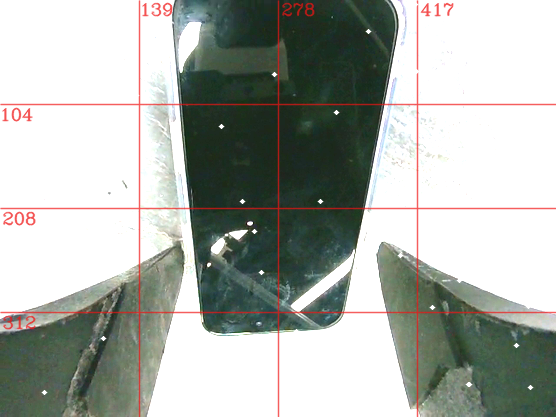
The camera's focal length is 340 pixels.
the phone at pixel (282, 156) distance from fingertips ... 4.6 centimetres.
